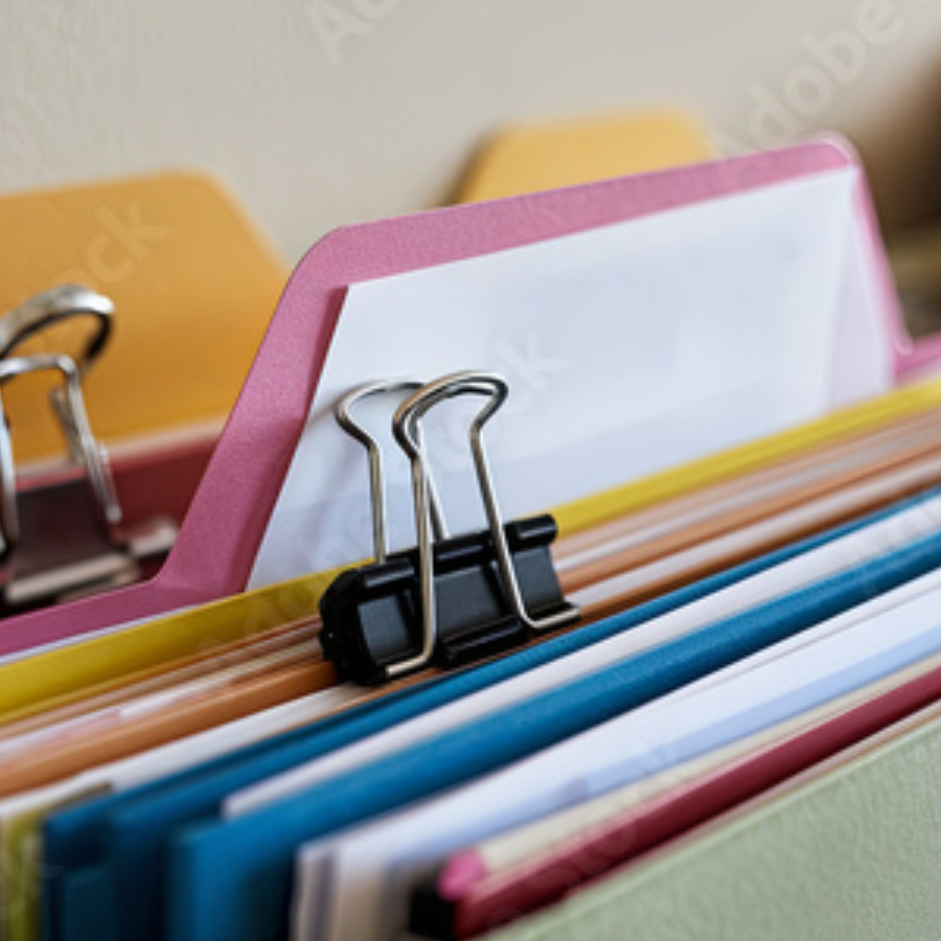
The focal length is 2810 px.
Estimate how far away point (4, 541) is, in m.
0.461
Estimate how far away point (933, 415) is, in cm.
48.2
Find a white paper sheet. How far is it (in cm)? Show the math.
Position in the image: (597, 362)
Opposite edges: (290, 468), (867, 261)
Apparent size = sqrt((867 - 290)^2 + (468 - 261)^2) = 613 px
True size ≈ 10.2 cm
Depth = focal length * true size / apparent size = 2810 * 10.2 / 613 = 46.8 cm
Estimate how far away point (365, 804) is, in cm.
36.5
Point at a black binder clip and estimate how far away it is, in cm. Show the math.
Position in the image: (48, 503)
Opposite edges: (32, 606), (58, 287)
Apparent size = sqrt((58 - 32)^2 + (606 - 287)^2) = 320 px
True size ≈ 5.3 cm
Depth = focal length * true size / apparent size = 2810 * 5.3 / 320 = 46.5 cm
